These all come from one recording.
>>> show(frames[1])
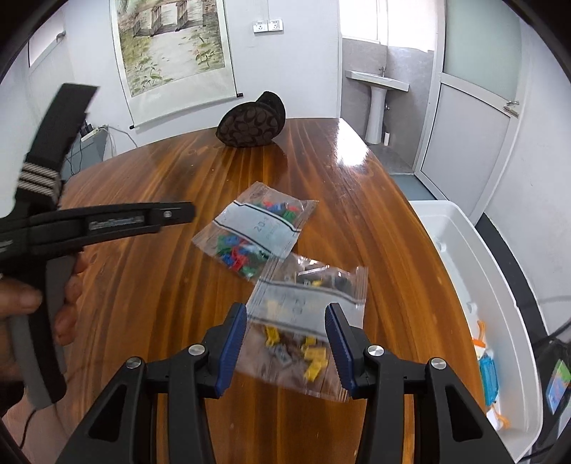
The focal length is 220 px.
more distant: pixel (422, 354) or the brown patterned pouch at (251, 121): the brown patterned pouch at (251, 121)
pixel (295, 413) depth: 0.127 m
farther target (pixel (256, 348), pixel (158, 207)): pixel (256, 348)
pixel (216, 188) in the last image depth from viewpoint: 0.305 m
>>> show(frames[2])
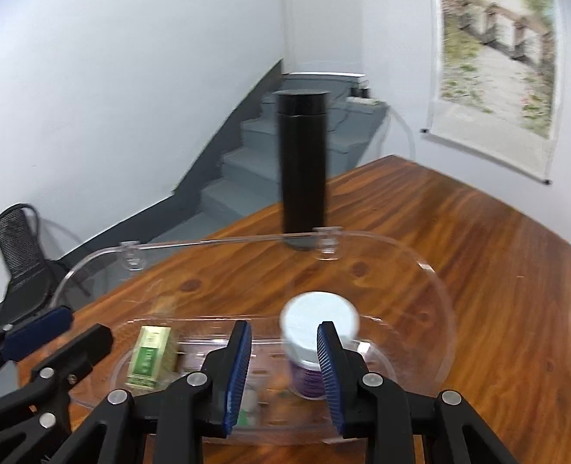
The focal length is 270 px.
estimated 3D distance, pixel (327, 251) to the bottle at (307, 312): 0.052 m
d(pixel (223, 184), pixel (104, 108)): 1.017 m
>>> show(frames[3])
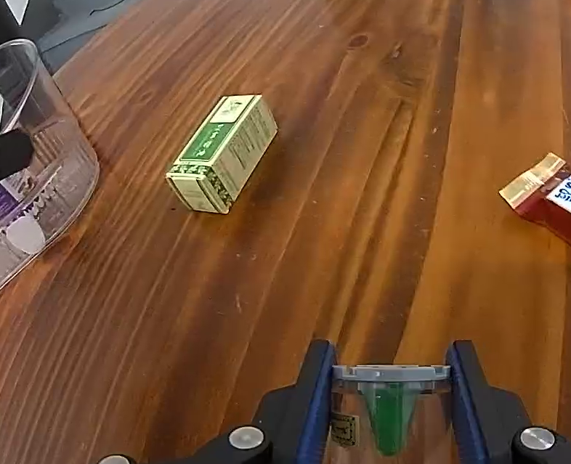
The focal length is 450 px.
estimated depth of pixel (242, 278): 0.221 m
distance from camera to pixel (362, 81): 0.291 m
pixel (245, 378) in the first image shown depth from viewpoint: 0.147 m
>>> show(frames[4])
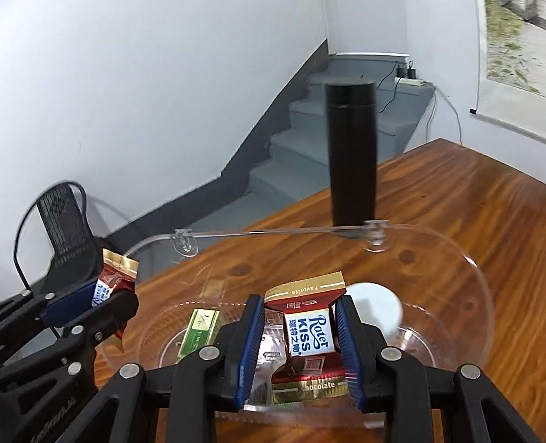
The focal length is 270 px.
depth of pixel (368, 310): 0.160 m
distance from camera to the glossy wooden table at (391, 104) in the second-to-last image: 0.264 m
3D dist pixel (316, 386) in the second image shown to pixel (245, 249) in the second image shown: 0.239 m
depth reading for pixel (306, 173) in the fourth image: 1.718 m
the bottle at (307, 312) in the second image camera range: 0.165 m
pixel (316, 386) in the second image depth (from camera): 0.176 m
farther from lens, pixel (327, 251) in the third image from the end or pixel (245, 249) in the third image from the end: pixel (245, 249) in the third image from the end
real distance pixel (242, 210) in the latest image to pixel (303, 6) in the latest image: 1.623 m
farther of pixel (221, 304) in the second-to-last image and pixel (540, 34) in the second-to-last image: pixel (540, 34) in the second-to-last image
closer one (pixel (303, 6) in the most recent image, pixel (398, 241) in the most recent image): pixel (398, 241) in the most recent image
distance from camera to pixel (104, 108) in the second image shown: 1.125 m
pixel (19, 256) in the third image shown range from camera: 0.303 m
